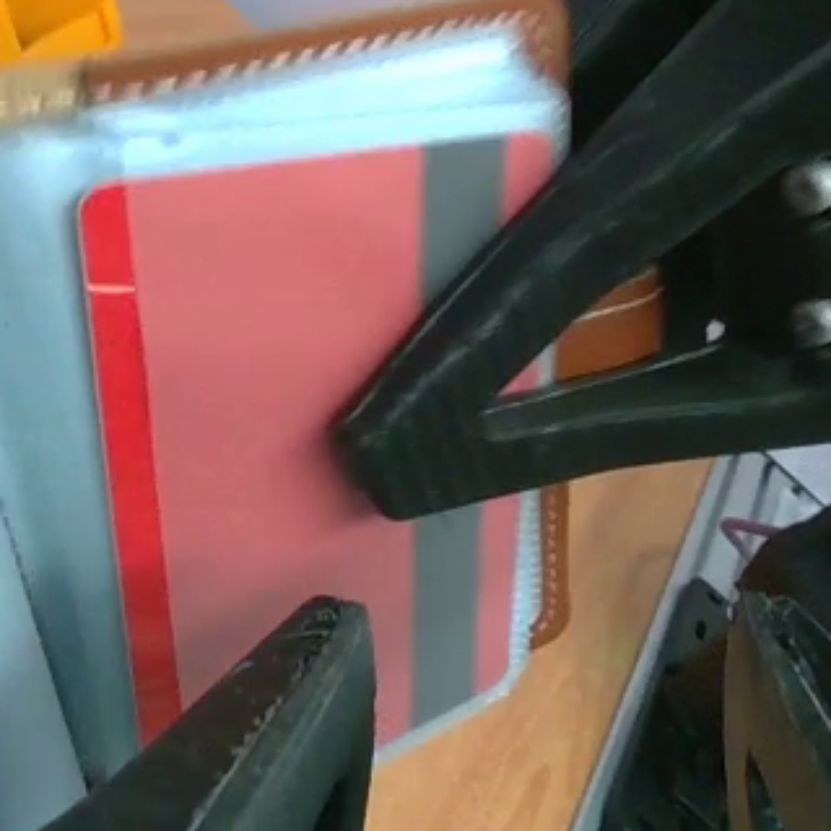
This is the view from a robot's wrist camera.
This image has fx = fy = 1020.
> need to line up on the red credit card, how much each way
3 cm left; 3 cm up.
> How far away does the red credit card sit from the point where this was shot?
Approximately 10 cm.
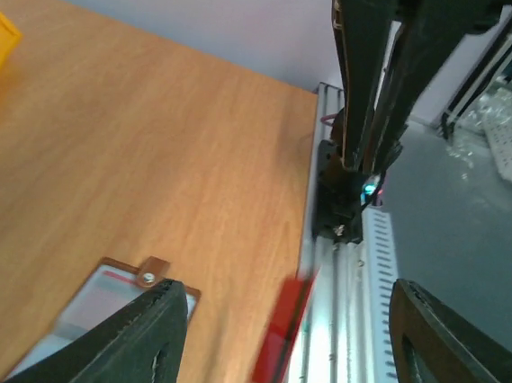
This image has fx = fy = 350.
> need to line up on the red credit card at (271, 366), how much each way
2 cm left; 23 cm down.
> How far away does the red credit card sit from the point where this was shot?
Approximately 32 cm.
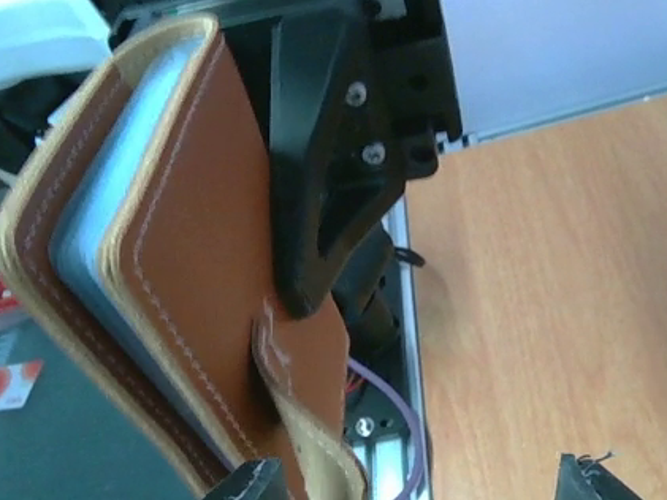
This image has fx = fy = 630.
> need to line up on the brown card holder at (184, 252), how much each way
4 cm left; 3 cm up.
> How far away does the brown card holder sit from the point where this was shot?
Approximately 9 cm.
